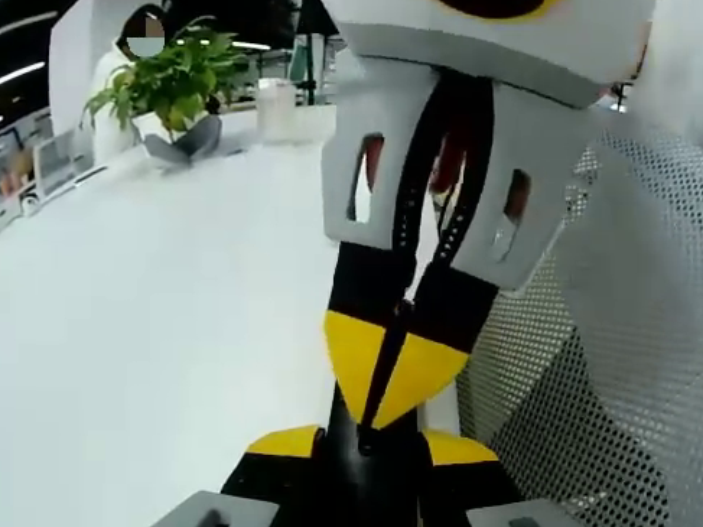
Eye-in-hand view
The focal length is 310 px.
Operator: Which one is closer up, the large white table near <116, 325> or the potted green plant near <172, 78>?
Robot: large white table
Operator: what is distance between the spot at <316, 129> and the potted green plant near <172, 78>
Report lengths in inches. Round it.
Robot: 16
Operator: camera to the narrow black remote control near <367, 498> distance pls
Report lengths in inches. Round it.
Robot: 3
